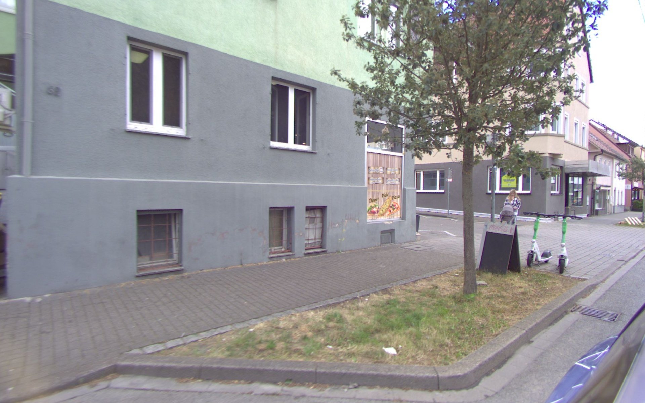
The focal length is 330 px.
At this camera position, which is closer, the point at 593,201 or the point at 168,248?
the point at 168,248

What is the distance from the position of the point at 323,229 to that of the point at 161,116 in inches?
165

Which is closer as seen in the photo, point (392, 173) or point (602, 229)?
point (392, 173)

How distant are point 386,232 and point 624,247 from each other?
7239 millimetres

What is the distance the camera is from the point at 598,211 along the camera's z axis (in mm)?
26884

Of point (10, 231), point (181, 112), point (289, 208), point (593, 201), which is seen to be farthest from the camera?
point (593, 201)

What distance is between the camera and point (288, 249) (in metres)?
7.32

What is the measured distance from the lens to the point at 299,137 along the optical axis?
8365 mm

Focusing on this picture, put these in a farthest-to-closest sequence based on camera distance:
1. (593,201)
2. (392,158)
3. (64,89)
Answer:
1. (593,201)
2. (392,158)
3. (64,89)

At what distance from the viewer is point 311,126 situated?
7922mm

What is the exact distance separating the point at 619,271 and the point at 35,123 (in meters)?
10.7

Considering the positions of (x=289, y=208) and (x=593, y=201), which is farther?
(x=593, y=201)

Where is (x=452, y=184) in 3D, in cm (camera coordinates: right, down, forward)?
(922, -89, 2294)

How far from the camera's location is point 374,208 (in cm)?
928

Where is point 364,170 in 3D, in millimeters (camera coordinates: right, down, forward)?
(1227, -696, 8886)

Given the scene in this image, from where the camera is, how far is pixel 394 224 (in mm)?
9606

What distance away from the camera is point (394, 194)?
9792 mm

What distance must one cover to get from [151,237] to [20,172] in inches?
78.9

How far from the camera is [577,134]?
2264 cm

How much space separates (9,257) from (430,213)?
21.0 meters

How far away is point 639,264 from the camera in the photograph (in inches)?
301

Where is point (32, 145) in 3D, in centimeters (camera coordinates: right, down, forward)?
(-389, -69, 454)

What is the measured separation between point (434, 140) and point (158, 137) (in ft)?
14.7
